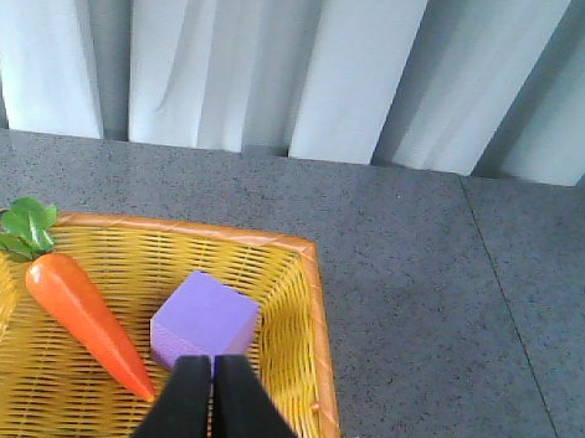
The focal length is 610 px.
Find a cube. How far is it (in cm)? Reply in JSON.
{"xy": [210, 320], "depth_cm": 45.4}
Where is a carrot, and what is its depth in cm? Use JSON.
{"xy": [61, 287], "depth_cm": 46.5}
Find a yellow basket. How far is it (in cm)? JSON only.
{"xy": [4, 417], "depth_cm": 45.1}
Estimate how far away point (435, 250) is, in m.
0.627
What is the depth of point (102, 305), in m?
0.477
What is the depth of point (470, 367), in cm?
54.0
